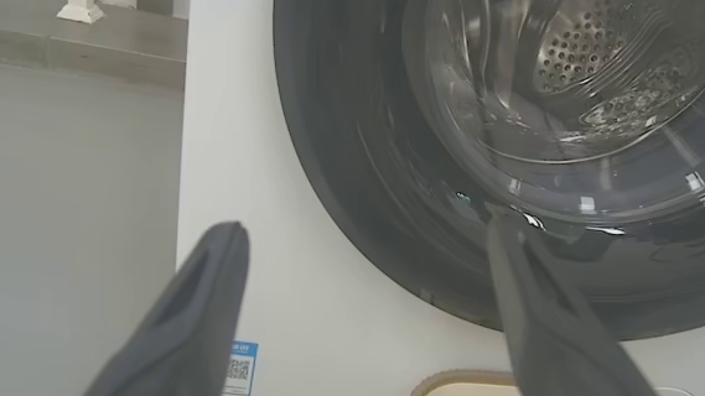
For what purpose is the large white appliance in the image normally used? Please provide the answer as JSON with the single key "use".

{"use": "washing laundry"}

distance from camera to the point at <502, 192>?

Approx. 48.9 centimeters.

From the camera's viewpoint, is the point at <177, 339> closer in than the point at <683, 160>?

Yes.

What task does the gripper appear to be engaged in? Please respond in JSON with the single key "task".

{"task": "approaching or operating a front-loading washing machine"}

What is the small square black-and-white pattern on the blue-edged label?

A QR code

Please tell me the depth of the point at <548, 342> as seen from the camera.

Approx. 7.7 centimeters.

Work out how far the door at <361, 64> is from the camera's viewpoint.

Approx. 39.8 centimeters.

